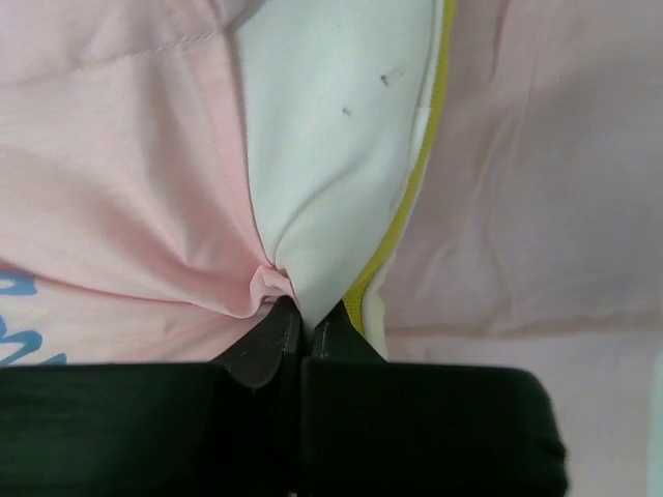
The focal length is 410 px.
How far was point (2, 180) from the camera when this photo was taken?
18.7 centimetres

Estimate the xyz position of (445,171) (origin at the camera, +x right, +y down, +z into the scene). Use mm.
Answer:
(50, -35, 176)

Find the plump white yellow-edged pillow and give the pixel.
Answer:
[332,155]

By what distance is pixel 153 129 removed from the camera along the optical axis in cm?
17.0

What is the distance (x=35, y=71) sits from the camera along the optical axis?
17.3 centimetres

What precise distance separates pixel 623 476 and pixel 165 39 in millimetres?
292

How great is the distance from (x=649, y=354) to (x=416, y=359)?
10.3cm

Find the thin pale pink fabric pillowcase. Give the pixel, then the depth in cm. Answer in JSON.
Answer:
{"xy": [125, 186], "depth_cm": 17.6}

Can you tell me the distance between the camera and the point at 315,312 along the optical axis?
120 mm

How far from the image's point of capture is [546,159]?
167 millimetres

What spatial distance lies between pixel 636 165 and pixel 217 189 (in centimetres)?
17.1

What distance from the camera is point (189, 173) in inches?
6.84

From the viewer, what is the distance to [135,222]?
179mm

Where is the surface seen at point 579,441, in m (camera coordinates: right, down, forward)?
(0.123, 0.094, 0.200)

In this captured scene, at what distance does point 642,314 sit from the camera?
17.7 cm

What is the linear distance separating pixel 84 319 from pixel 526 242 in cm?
21.5
